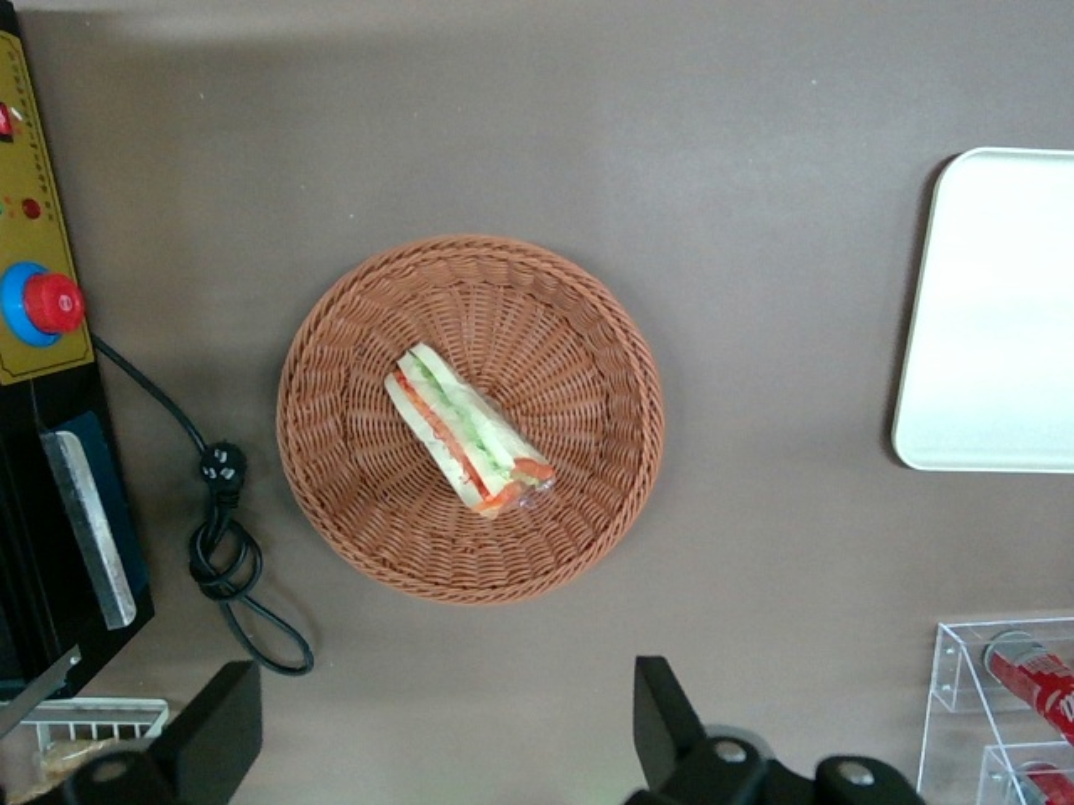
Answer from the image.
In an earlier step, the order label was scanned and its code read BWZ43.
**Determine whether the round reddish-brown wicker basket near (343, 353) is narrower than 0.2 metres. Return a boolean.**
False

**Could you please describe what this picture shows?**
A wrapped sandwich lies in a round wicker basket on a grey surface, with a black and yellow machine and its coiled cable on the left, a white tray on the right, and red cans in a clear holder at the lower right.

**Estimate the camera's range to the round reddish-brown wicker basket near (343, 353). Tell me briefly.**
Estimated at 0.514 metres.

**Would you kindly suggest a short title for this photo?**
Sandwich in a Wicker Basket

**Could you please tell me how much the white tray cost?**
I'm sorry, but the photo can't tell me its price.

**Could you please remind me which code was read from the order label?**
BWZ43

